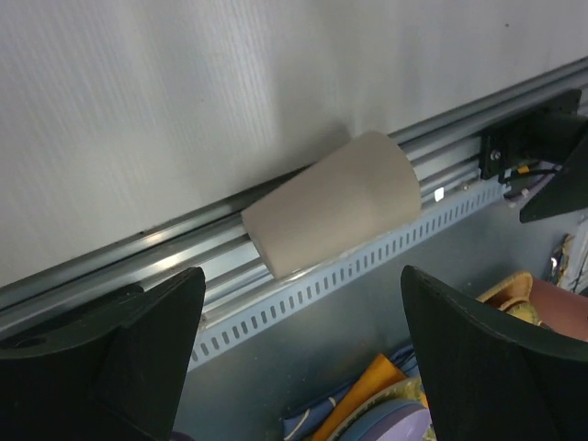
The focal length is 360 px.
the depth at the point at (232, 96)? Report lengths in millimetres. It's 250 mm away.
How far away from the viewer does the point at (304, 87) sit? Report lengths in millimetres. It's about 274 mm away.
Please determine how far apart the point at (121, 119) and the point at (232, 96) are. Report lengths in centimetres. Roughly 7 cm.
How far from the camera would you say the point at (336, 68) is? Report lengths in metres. That's 0.28 m.
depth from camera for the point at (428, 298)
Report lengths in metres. The camera is 0.11 m from the point at (428, 298).
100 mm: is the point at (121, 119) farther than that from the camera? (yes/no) Yes
